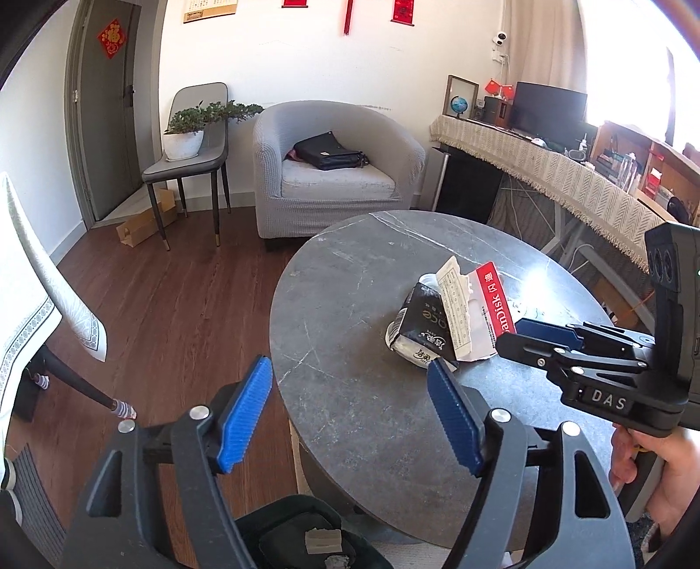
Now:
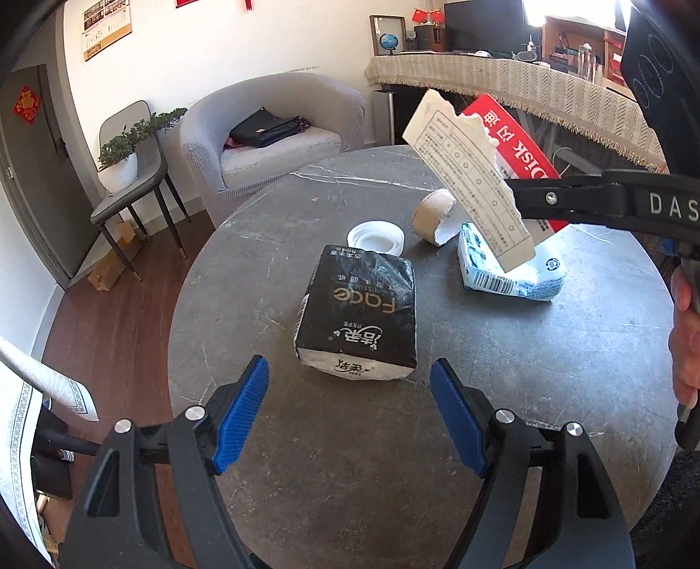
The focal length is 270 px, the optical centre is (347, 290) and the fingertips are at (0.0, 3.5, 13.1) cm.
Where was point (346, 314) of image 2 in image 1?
[428, 326]
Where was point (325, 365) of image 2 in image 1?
[409, 351]
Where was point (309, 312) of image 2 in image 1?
[407, 319]
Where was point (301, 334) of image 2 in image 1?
[402, 329]
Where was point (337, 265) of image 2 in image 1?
[425, 297]
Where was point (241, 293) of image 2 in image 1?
[335, 294]
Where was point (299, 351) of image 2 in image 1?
[399, 337]
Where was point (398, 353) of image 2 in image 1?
[452, 356]
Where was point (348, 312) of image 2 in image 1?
[429, 325]
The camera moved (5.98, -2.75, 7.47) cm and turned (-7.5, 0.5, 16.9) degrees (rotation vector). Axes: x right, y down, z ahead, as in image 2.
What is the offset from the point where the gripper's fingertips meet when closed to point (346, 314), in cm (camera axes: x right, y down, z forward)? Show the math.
In image 1: (428, 326)
Lens distortion: small
Without the rotation = (428, 326) rotated by (7.5, -0.5, -16.9) degrees = (427, 266)
Shift in x = 427 - 346 = 81 px
Pixels from centre = 427 - 347 = 80 px
Depth = (focal length · move right - pixels from centre · move ahead) / shift = (270 · 5.98 - 80 · 7.47) / 81 = (1614.6 - 597.6) / 81 = 1017 / 81 = 12.6 cm
Right of the camera = (x - centre x) · depth / focal length = (346 - 347) · 12.6 / 270 = 0.0 cm
Down from the camera = (y - centre y) · depth / focal length = (314 - 290) · 12.6 / 270 = 1.1 cm
From the fingertips = (right, down, depth) - fingertips = (0.0, 1.1, 12.6) - (0.0, 3.5, 13.1) = (0.0, -2.4, -0.5) cm
If I closed now, would that point be between the fingertips? no
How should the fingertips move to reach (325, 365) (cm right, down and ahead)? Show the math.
In image 1: (409, 351)
Lens distortion: small
Without the rotation = (409, 351) rotated by (7.5, -0.5, -16.9) degrees = (415, 295)
Shift in x = 415 - 325 = 90 px
Pixels from centre = 415 - 347 = 68 px
Depth = (focal length · move right - pixels from centre · move ahead) / shift = (270 · 5.98 - 68 · 7.47) / 90 = (1614.6 - 507.96) / 90 = 1106.64 / 90 = 12.3 cm
Right of the camera = (x - centre x) · depth / focal length = (325 - 347) · 12.3 / 270 = -1.0 cm
Down from the camera = (y - centre y) · depth / focal length = (365 - 290) · 12.3 / 270 = 3.4 cm
From the fingertips = (right, down, depth) - fingertips = (-1.0, 3.4, 12.3) - (0.0, 3.5, 13.1) = (-1.0, -0.1, -0.8) cm
If I closed now, would that point be between the fingertips? yes
